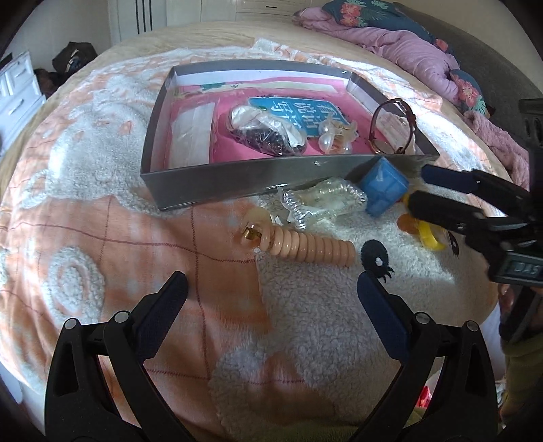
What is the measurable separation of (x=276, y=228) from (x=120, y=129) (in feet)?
0.729

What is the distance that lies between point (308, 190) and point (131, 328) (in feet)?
0.452

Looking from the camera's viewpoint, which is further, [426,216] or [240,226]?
[240,226]

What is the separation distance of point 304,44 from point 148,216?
0.790m

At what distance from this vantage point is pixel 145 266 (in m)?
0.115

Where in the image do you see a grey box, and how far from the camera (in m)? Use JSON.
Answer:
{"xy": [238, 177], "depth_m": 0.136}

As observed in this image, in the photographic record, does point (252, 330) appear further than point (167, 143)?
No

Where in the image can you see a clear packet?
(322, 201)

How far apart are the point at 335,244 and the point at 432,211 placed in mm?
68

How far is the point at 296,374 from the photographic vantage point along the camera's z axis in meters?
0.095

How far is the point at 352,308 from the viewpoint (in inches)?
4.69

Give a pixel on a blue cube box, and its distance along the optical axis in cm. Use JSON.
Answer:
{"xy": [384, 190], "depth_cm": 14.4}

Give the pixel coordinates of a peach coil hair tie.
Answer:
[305, 247]

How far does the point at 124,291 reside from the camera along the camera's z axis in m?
0.102

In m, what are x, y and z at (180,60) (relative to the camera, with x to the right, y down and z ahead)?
(-0.198, -0.339, 0.327)

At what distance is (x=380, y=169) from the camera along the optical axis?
142mm

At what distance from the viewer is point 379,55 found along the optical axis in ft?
2.682

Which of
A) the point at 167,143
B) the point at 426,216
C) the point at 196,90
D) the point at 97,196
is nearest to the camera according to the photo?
the point at 426,216

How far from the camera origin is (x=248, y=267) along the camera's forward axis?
129 mm

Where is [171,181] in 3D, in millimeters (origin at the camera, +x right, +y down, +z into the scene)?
(-63, -23, 121)

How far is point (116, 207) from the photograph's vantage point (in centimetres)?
13.4
